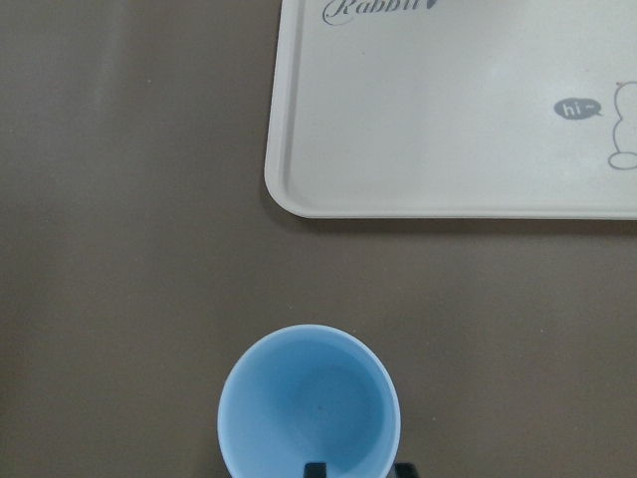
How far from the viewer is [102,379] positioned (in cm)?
29.5

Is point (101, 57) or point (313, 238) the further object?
point (101, 57)

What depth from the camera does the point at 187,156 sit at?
0.335 meters

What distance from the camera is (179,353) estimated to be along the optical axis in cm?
29.3

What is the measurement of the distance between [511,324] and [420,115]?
149mm

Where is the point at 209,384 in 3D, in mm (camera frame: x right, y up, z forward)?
(-68, -91, 284)

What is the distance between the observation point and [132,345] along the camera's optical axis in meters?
0.299

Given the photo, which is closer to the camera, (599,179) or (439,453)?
(439,453)

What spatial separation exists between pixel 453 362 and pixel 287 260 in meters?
0.119

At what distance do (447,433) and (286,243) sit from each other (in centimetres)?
14.8

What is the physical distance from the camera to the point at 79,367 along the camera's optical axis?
0.300 meters

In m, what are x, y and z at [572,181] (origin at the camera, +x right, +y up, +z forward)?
(0.157, 0.035, 0.285)

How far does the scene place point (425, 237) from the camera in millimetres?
290

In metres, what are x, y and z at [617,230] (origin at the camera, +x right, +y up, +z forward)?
(0.177, 0.004, 0.273)

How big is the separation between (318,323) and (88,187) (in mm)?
201

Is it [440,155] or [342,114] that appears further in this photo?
[342,114]

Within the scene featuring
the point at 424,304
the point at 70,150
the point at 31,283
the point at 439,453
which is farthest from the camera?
the point at 70,150

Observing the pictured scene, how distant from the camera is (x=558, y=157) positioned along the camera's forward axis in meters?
0.291

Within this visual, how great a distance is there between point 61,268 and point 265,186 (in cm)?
15.6

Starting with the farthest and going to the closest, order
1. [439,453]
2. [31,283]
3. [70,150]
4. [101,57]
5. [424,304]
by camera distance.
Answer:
[101,57] > [70,150] > [31,283] > [424,304] > [439,453]

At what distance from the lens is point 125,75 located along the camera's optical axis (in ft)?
1.205

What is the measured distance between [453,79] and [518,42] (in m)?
0.052

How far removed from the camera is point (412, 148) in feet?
1.013
